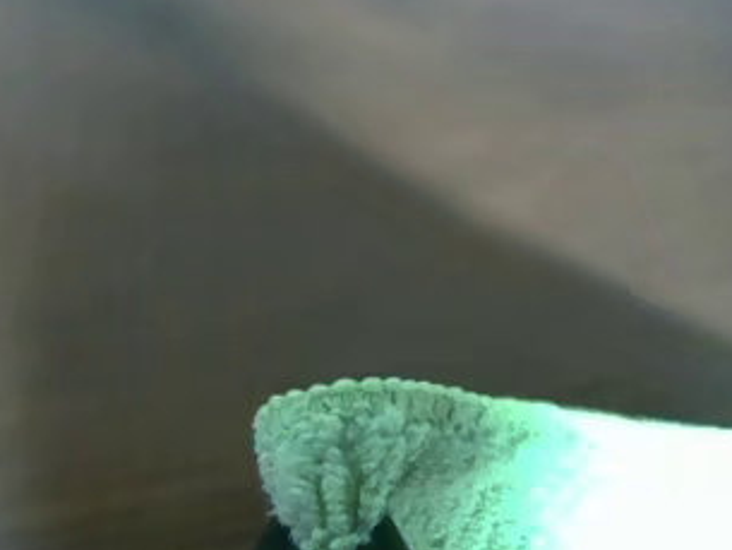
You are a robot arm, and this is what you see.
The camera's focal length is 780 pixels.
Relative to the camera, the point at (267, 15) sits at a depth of 24.5cm.
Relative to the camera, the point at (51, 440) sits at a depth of 19.1cm.
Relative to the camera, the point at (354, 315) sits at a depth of 22.9cm.
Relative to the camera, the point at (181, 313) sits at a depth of 21.1cm.
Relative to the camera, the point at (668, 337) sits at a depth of 26.9cm.
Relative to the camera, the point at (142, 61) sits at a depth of 22.6cm.
